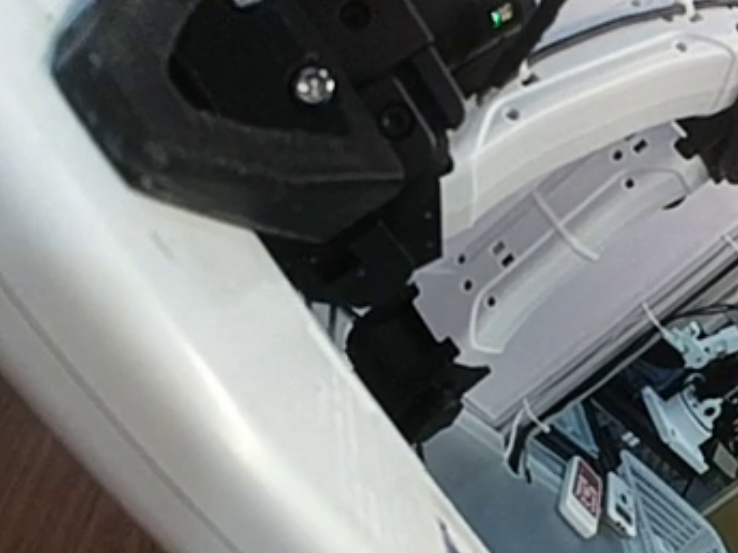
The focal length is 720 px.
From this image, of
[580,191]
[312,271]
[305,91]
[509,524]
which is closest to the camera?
[305,91]

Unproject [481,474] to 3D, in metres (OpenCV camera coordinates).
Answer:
(0.109, 0.195, 0.686)

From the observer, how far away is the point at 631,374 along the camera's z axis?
4.372 feet

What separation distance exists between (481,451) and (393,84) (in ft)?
2.076

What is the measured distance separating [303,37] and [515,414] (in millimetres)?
708

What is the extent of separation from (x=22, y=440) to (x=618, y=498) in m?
0.734

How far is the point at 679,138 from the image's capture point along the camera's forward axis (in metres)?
0.382

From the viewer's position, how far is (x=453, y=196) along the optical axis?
0.942ft

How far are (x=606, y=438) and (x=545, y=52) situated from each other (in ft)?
2.981

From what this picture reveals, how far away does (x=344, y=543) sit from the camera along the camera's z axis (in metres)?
0.068

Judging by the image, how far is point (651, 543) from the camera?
89.4 cm

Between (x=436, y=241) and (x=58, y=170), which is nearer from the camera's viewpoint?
(x=58, y=170)

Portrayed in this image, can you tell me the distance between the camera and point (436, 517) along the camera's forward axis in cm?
10.7

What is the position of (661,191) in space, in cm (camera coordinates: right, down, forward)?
(16.8, -5.1, 39.3)

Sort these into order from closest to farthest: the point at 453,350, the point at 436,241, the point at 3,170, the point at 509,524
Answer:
the point at 3,170, the point at 436,241, the point at 453,350, the point at 509,524

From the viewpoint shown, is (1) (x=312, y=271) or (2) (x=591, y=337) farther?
(2) (x=591, y=337)

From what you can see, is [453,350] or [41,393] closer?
[41,393]

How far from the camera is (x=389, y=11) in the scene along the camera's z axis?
144 mm

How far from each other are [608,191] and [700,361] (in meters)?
0.965

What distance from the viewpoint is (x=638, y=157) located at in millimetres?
395

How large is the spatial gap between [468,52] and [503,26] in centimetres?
1.4

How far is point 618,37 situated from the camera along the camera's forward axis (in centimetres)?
30.2

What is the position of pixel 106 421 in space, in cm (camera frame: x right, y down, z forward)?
(-2.3, 1.2, 6.0)
